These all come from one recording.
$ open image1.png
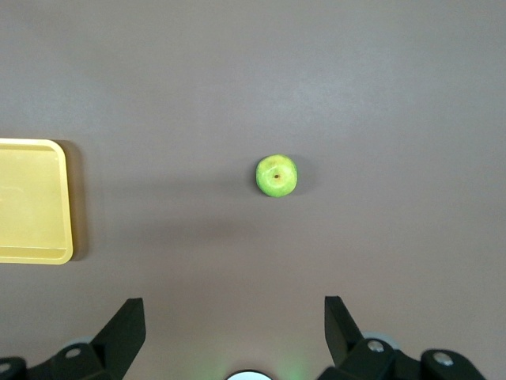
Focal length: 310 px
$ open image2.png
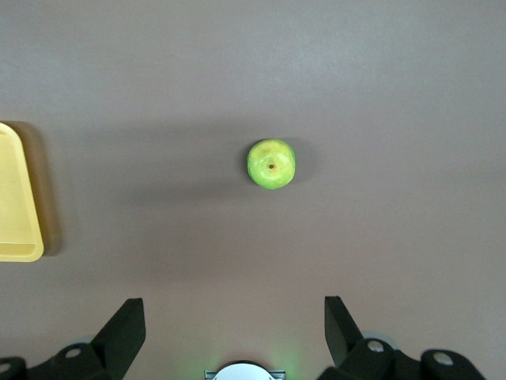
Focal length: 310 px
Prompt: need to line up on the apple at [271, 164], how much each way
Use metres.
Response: 0.040 right / 0.065 up

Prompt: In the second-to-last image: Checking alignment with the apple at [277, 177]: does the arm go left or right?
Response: right

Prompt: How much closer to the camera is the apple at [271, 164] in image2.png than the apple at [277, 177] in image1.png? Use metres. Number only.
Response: 0.087

